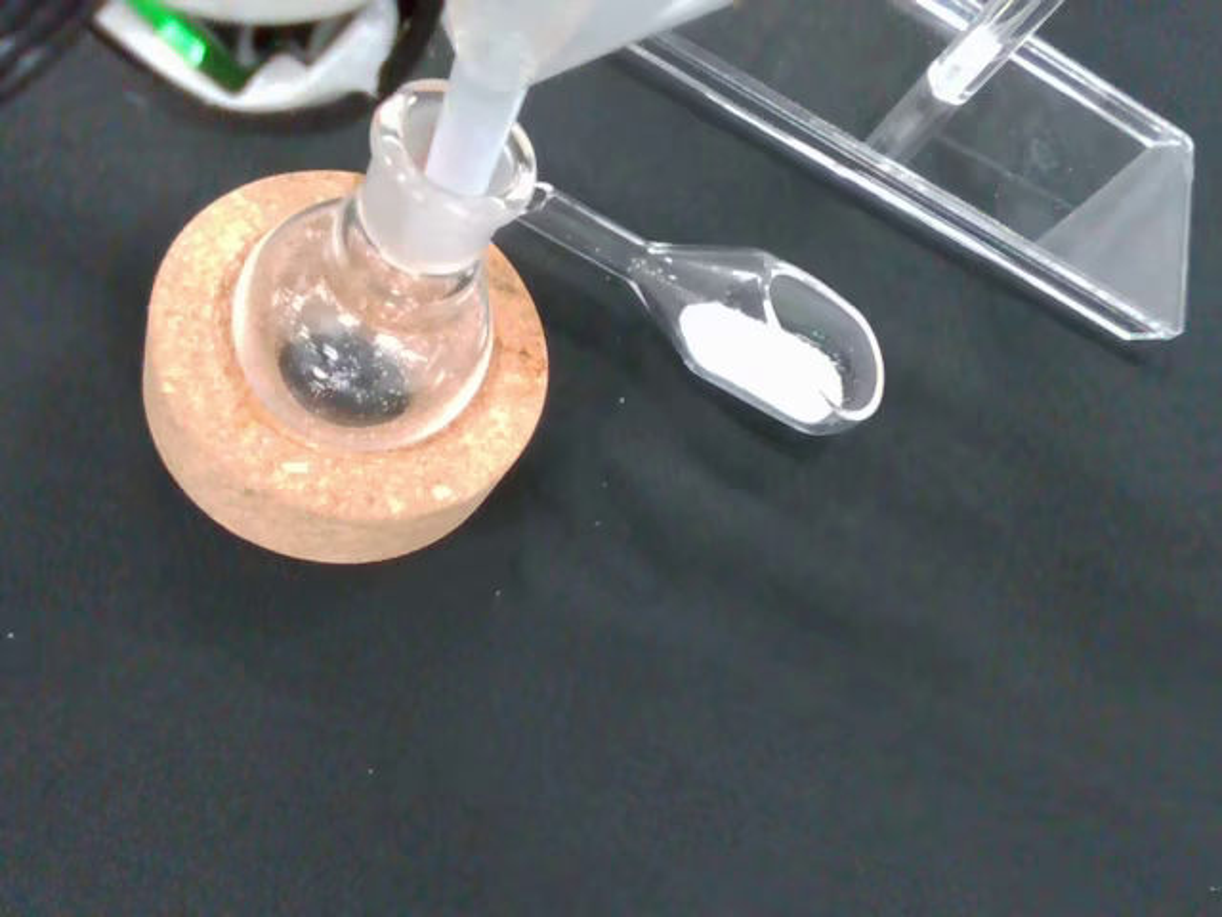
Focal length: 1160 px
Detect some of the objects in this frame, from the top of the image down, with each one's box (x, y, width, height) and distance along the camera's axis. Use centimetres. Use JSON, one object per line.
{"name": "clear acrylic stand", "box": [626, 0, 567, 340], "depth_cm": 38.0}
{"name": "round bottom glass flask", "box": [233, 80, 304, 371], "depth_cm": 21.5}
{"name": "glass weighing funnel", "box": [519, 183, 365, 253], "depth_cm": 29.9}
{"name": "white powder", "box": [680, 302, 164, 122], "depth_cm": 30.2}

